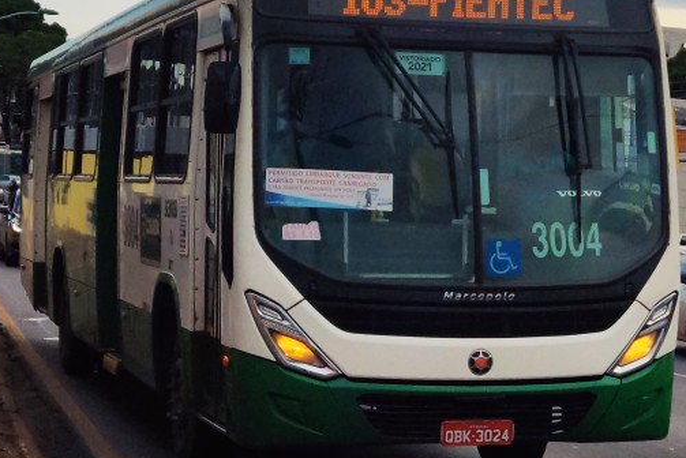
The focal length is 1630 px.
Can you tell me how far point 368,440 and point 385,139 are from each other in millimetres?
1597

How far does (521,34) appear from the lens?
29.4ft

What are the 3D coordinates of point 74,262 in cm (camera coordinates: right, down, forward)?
(-245, 30, 1496)

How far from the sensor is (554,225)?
28.8ft

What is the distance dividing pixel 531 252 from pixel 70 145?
774 centimetres

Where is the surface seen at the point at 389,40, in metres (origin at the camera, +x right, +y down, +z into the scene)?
(0.25, -1.02, 8.80)

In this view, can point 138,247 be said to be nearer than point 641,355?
No

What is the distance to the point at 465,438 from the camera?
8.54 metres

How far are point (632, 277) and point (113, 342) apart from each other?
565cm

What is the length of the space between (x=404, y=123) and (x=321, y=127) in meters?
0.44

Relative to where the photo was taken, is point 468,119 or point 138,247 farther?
point 138,247

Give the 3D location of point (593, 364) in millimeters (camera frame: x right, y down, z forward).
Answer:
(1341, 725, 8718)

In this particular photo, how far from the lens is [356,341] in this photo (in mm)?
8435

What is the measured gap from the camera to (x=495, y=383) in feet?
28.1

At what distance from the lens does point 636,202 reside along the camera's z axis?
902cm

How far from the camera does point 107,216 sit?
13388 mm

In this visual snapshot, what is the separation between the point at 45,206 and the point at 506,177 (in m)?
9.28

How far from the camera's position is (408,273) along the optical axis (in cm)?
855

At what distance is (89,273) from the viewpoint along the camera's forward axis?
45.8 ft

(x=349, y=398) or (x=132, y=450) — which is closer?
(x=349, y=398)

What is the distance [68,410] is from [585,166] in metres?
6.19
